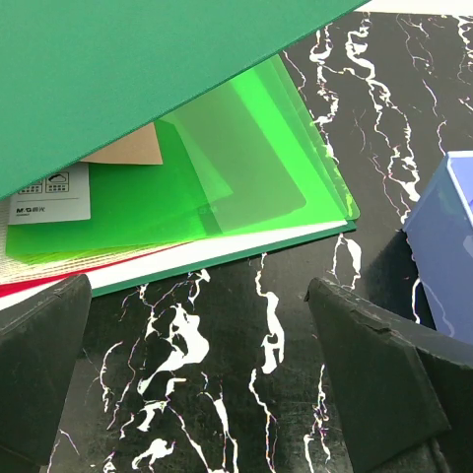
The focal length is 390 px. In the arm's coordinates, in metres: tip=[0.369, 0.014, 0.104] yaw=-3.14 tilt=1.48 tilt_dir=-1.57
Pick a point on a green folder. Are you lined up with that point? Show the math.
Green folder: pixel (7, 89)
Spot straight below the gripper: (204, 365)
Offset right in the image ≈ -0.098 m
Offset up in the image ≈ 0.102 m
Image right, in the arm's axes = (cos(yaw), sin(yaw)) = (cos(-3.14), sin(-3.14)) = (-1.000, -0.002)
Image up, in the arm's axes = (-sin(yaw), cos(yaw)) = (0.002, -1.000)
Move = offset right · image right + offset up · image up = -0.098 · (-1.000, -0.002) + 0.102 · (0.002, -1.000) = (0.098, -0.102) m
Target = tip + move = (0.369, 0.014) + (0.098, -0.102) = (0.467, -0.088) m
Distance to move = √(0.098² + (-0.102)²) = 0.141 m
Lined up (within 0.02 m)? 0.141 ≥ 0.02, so no
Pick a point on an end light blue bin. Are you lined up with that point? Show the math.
End light blue bin: pixel (462, 226)
Spot straight below the gripper: (204, 365)
Offset right in the image ≈ 0.139 m
Offset up in the image ≈ 0.054 m
Image right, in the arm's axes = (cos(yaw), sin(yaw)) = (cos(-3.14), sin(-3.14)) = (-1.000, -0.002)
Image up, in the arm's axes = (-sin(yaw), cos(yaw)) = (0.002, -1.000)
Move = offset right · image right + offset up · image up = 0.139 · (-1.000, -0.002) + 0.054 · (0.002, -1.000) = (-0.139, -0.054) m
Target = tip + move = (0.369, 0.014) + (-0.139, -0.054) = (0.230, -0.040) m
Distance to move = √((-0.139)² + (-0.054)²) = 0.149 m
Lined up (within 0.02 m)? 0.149 ≥ 0.02, so no
